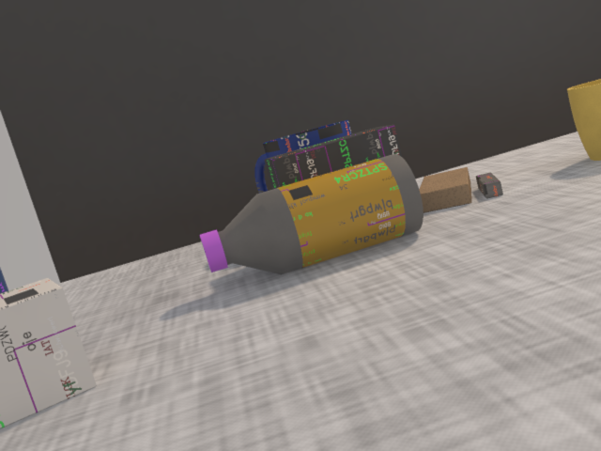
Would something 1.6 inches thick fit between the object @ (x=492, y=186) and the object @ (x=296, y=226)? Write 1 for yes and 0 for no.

1

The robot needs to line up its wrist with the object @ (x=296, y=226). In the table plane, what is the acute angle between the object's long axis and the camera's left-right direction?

13°

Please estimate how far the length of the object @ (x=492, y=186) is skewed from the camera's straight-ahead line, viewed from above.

12°

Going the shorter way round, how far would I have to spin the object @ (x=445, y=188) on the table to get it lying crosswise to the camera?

75°

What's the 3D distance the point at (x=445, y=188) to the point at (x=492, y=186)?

1.6 inches

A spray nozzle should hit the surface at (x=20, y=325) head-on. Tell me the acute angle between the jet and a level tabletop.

0°

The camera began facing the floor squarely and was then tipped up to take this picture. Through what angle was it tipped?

80°

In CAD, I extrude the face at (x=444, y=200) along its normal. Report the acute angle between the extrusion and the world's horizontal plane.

0°

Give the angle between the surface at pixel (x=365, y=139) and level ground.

89°

